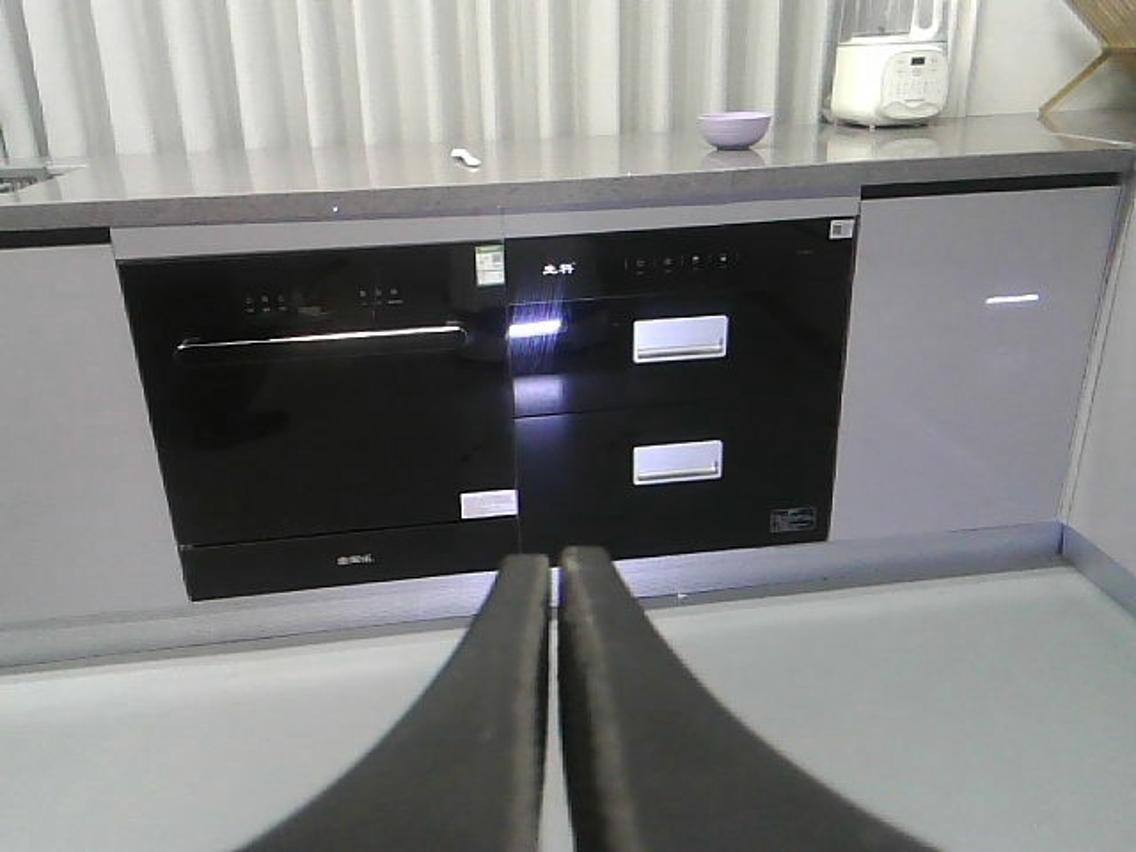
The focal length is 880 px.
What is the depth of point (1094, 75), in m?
2.003
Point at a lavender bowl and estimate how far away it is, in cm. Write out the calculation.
Location: (737, 130)
Endpoints: (702, 131), (765, 131)
Apparent size = 765 − 702 = 63 px
Real size ≈ 11.2 cm
Distance from the camera = focal length × real size / apparent size = 880 × 11.2 / 63 = 156.4 cm
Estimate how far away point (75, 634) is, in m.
1.556
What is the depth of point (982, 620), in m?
1.607
